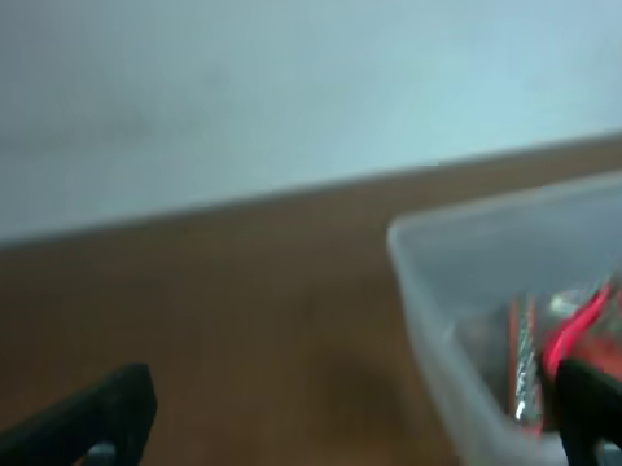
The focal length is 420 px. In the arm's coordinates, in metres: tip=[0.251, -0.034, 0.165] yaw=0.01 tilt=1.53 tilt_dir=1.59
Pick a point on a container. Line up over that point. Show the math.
Container: at (550, 209)
Where the gripper would land: below the image
Gap right in the image ~ 0.139 m
Gap up in the image ~ 0.221 m
Image right, in the arm's axes = (cos(yaw), sin(yaw)) = (cos(0.01), sin(0.01)) = (1.000, 0.010)
Image up, in the arm's axes = (-sin(yaw), cos(yaw)) = (-0.010, 1.000)
Move = gap right * image right + gap up * image up = 0.139 * (1.000, 0.010) + 0.221 * (-0.010, 1.000) = (0.137, 0.222) m
New position = tip + move = (0.251, -0.034) + (0.137, 0.222) = (0.388, 0.188) m
Length of the move = sqrt(0.137**2 + 0.222**2) = 0.261 m
Lined up before moving (within 0.02 m)? 0.261 >= 0.02, so no
